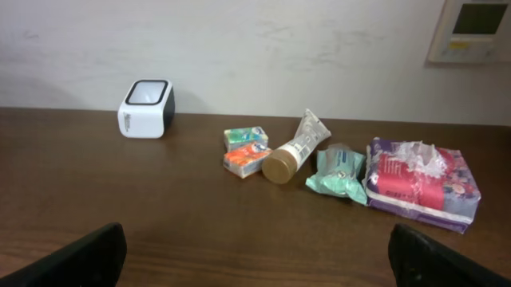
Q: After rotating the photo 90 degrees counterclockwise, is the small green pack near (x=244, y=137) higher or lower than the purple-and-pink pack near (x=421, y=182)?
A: Lower
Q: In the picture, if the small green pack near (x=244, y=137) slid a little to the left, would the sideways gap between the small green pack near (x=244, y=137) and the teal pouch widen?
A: Yes
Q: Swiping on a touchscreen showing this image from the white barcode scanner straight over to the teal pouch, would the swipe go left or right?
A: Right
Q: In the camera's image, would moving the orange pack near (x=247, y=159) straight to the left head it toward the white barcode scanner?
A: Yes
